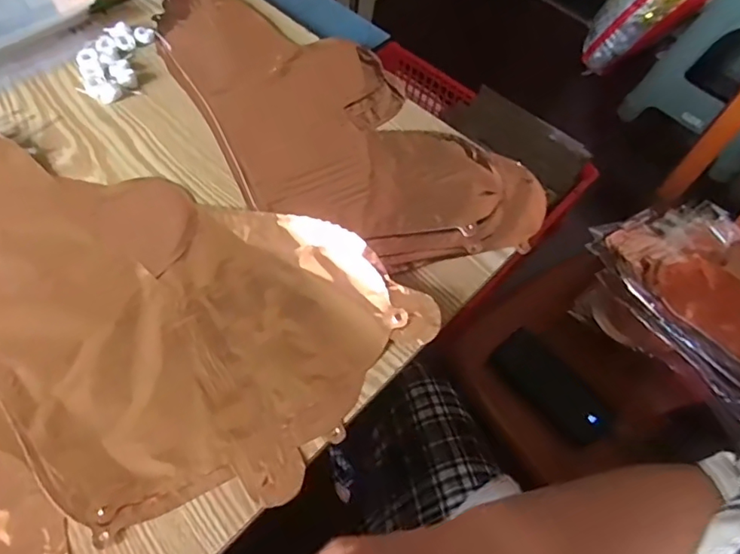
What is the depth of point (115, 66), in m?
0.565
